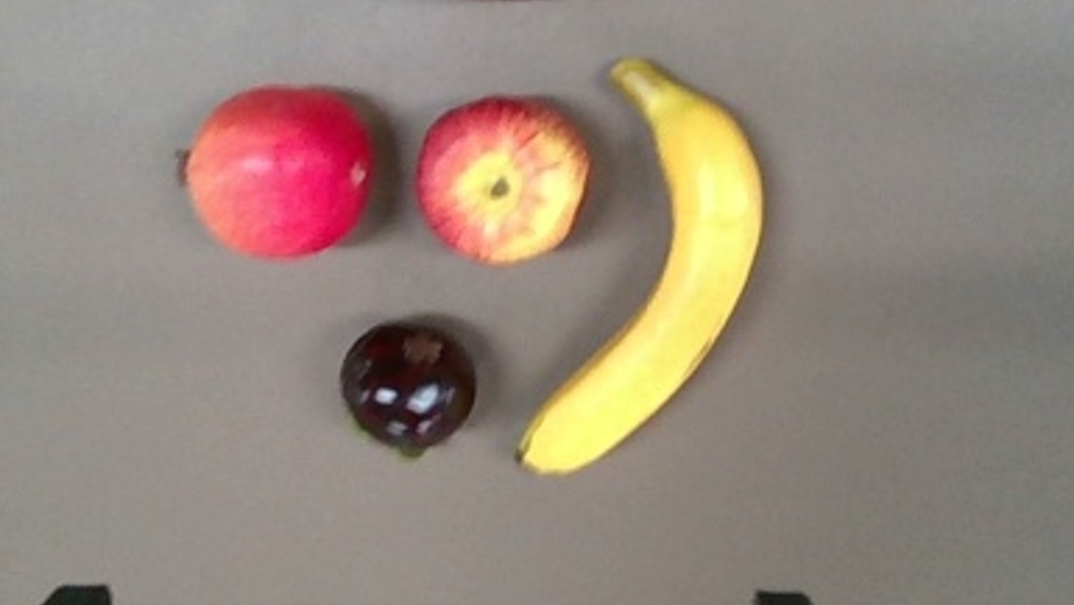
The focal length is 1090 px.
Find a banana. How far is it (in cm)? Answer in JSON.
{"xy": [673, 282], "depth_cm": 46.2}
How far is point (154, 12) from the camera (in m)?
0.51
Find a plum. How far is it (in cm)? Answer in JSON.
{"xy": [411, 386], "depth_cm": 47.2}
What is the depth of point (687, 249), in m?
0.46
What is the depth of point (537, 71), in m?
0.49
